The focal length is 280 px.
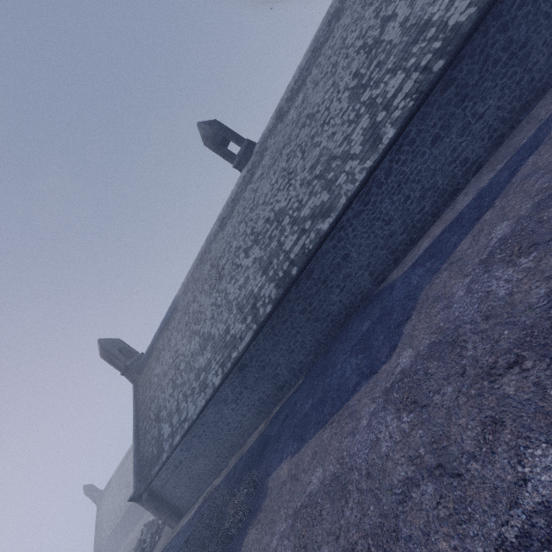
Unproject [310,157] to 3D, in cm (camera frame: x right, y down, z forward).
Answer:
(155, -527, 1226)

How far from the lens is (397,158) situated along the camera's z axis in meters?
9.27

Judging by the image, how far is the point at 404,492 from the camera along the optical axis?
3896mm

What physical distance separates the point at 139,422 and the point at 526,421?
23.0 metres

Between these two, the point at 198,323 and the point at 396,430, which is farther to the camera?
the point at 198,323

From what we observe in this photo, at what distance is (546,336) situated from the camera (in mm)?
3455

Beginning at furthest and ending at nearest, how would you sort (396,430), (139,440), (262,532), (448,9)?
1. (139,440)
2. (448,9)
3. (262,532)
4. (396,430)

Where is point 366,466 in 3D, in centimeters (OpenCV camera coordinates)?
(162, 339, 491)

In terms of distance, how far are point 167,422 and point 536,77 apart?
21893mm

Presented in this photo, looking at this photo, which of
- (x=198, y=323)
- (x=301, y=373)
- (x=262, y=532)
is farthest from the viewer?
(x=198, y=323)

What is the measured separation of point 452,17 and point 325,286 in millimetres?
9306

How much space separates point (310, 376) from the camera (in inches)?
443

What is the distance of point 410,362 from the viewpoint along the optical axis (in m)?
5.70

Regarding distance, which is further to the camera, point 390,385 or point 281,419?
point 281,419

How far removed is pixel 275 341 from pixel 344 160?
7.89 m

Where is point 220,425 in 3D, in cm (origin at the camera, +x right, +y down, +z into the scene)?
(-288, 774, 1427)

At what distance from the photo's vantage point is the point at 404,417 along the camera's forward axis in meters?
4.85

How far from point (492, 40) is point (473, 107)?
5.54ft

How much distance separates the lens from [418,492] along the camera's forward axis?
3.69 meters

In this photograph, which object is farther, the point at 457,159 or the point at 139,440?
the point at 139,440

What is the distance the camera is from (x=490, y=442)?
3266 mm

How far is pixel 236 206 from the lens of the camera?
55.4 feet

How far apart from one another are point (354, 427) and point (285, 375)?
265 inches
